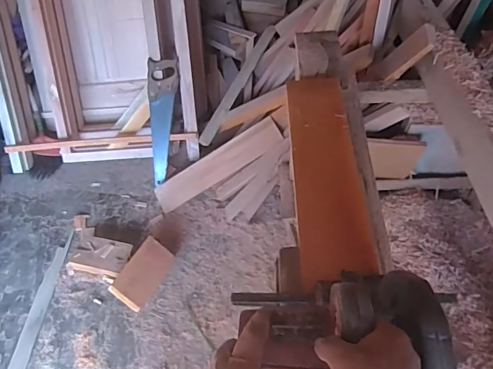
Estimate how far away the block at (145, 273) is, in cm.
142.9
